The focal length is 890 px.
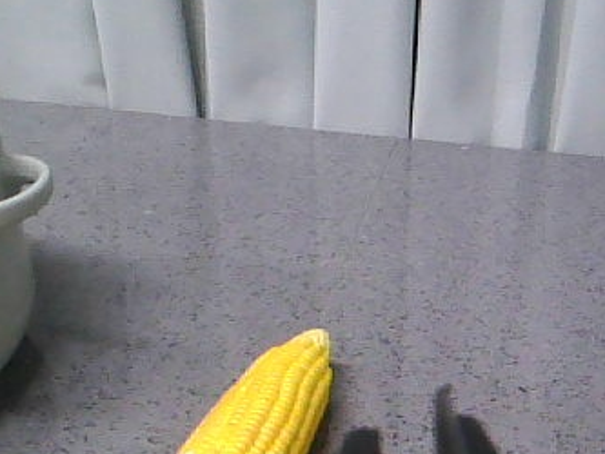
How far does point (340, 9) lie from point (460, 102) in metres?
0.13

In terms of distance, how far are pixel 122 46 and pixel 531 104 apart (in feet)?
1.21

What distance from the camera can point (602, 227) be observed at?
0.65 metres

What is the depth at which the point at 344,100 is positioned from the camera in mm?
809

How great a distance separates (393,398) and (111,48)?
49.5 cm

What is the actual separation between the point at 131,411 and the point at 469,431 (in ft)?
1.24

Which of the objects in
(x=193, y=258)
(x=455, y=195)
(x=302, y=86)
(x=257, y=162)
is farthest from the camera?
(x=302, y=86)

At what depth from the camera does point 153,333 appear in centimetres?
53.0

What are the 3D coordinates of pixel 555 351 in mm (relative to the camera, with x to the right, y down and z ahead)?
(146, 72, 506)

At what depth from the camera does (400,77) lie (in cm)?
78.4

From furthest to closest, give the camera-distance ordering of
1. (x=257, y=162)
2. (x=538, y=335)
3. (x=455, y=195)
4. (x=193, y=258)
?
(x=257, y=162) → (x=455, y=195) → (x=193, y=258) → (x=538, y=335)

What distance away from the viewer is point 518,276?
583 millimetres

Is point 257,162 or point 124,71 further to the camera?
point 124,71

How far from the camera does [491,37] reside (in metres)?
0.75

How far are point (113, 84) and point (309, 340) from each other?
0.47 meters

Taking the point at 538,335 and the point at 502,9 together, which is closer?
the point at 538,335

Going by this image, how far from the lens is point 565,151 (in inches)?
30.52

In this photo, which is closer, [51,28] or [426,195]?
[426,195]

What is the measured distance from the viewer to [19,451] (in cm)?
44.1

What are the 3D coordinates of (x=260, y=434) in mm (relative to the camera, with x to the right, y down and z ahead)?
(-17, 88, 381)

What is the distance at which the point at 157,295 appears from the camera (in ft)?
1.86

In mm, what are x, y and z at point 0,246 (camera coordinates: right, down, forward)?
(-142, 9, 444)

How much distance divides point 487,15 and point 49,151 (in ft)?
1.25
